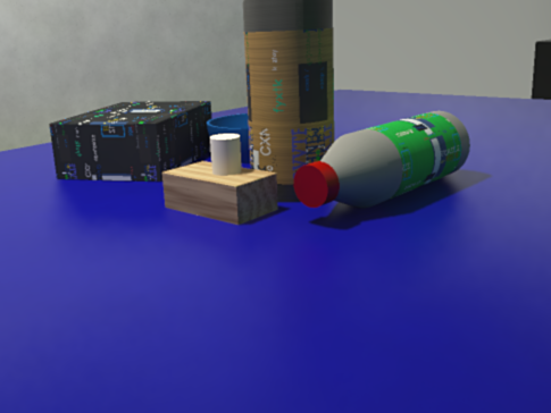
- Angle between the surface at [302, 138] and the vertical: 0°
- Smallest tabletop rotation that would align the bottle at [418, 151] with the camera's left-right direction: 47°
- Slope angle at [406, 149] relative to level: 60°
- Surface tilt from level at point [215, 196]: 90°
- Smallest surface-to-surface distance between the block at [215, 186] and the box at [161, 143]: 6.6 centimetres
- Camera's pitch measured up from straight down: 73°
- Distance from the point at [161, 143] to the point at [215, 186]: 14.1 centimetres
